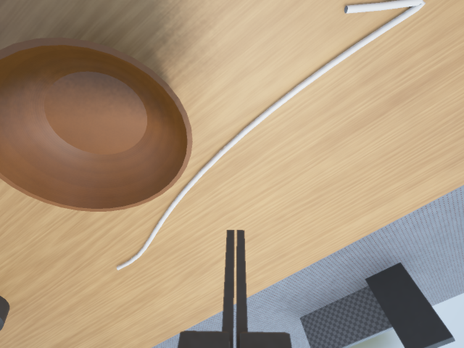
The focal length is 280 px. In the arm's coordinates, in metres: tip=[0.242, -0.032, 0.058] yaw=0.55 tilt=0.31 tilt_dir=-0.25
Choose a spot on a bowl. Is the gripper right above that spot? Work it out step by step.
Bowl: pixel (88, 126)
Spot straight below the gripper: (204, 117)
Offset right in the picture ≈ -0.073 m
Offset up in the picture ≈ 0.005 m, ignoring height (the point only appears below the landing spot because of the viewpoint)
Picture right, in the arm's axes = (cos(yaw), sin(yaw)) = (cos(0.55), sin(0.55)) = (0.853, 0.523)
Picture up, in the arm's axes = (-sin(yaw), cos(yaw)) = (-0.523, 0.853)
Move = offset right * picture right + offset up * picture up = -0.073 * (0.853, 0.523) + 0.005 * (-0.523, 0.853) = (-0.065, -0.034) m
Target = tip + move = (0.242, -0.032) + (-0.065, -0.034) = (0.177, -0.066) m
Length of the move = sqrt((-0.065)^2 + (-0.034)^2) = 0.073 m
Lined up (within 0.02 m)? 0.073 >= 0.02, so no
